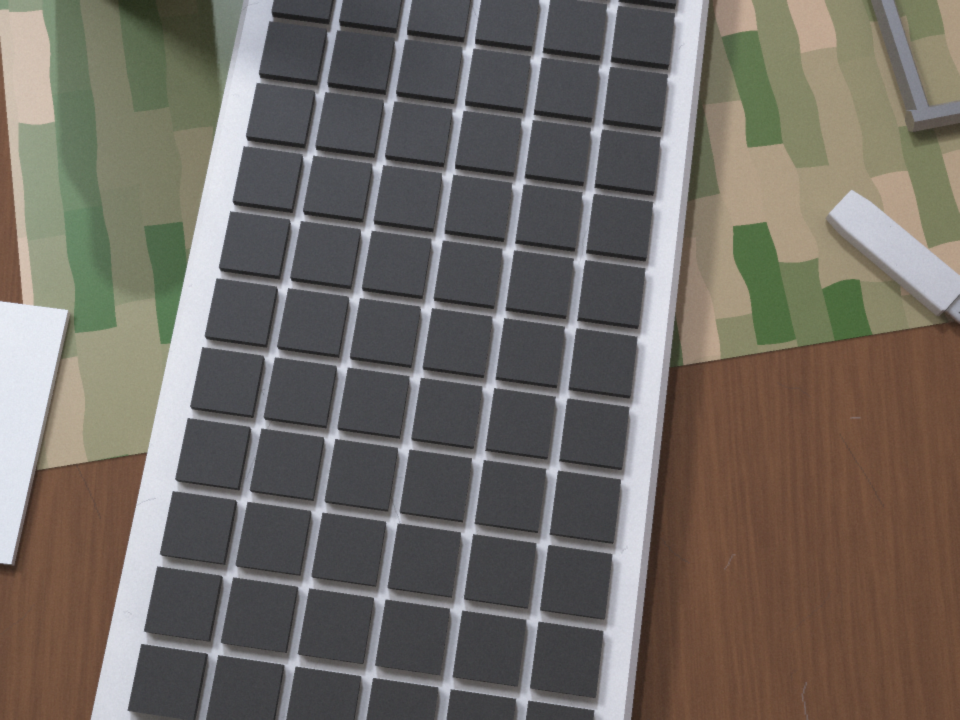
the spot at (303, 675) depth (from camera): 0.338 metres
the spot at (645, 220) depth (from camera): 0.372 metres
the spot at (931, 195) depth (from camera): 0.393 metres
the spot at (313, 713) depth (from camera): 0.336 metres
